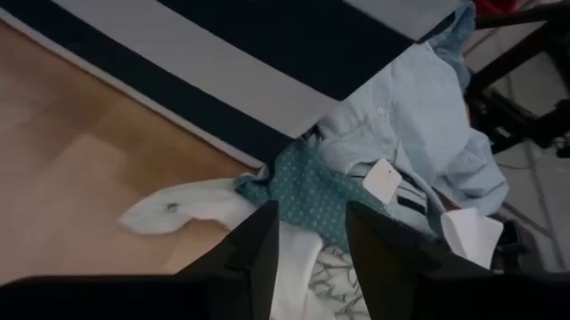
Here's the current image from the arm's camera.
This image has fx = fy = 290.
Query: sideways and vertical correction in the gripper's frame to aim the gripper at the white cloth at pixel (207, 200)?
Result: 8.4 centimeters left, 6.8 centimeters down
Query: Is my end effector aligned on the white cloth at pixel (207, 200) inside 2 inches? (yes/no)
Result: No
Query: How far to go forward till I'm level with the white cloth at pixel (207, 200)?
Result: 14.1 centimeters
